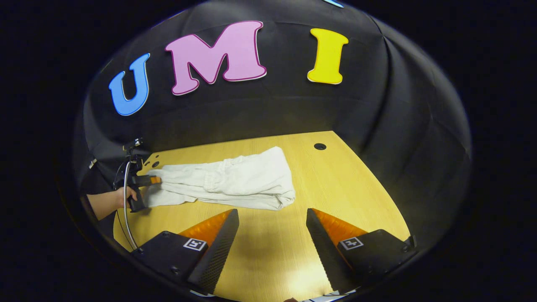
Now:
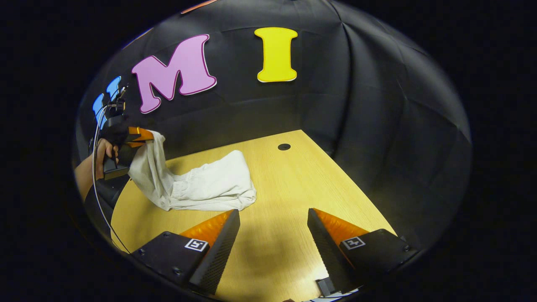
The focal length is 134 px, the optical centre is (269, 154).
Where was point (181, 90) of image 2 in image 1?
[225, 75]
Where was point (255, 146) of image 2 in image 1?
[290, 142]
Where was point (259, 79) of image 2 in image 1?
[308, 77]
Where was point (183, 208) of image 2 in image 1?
[213, 201]
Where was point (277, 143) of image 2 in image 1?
[313, 142]
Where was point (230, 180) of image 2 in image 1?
[270, 178]
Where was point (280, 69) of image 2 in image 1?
[329, 71]
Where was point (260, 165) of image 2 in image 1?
[298, 163]
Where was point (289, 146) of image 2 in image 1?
[325, 146]
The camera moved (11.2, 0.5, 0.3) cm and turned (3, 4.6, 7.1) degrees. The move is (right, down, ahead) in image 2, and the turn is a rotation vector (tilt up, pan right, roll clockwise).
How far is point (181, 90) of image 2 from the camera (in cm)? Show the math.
In image 1: (225, 75)
Lens distortion: too large to triangulate
Depth ≈ 37.0 cm
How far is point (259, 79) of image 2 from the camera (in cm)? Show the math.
In image 1: (308, 77)
Lens distortion: too large to triangulate
Depth ≈ 44.0 cm
